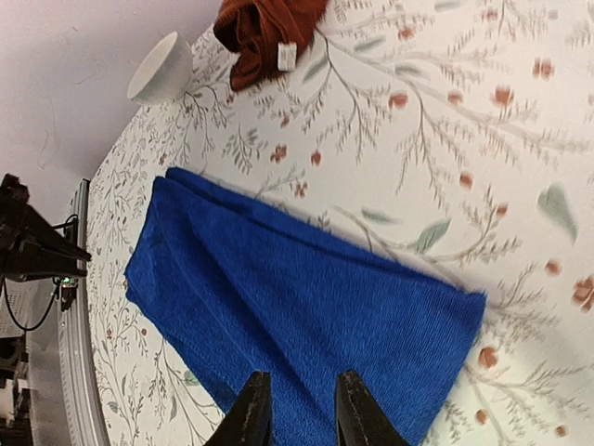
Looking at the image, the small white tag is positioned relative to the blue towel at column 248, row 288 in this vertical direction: up.
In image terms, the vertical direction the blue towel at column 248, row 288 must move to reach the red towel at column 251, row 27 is up.
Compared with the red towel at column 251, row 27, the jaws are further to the right in the image.
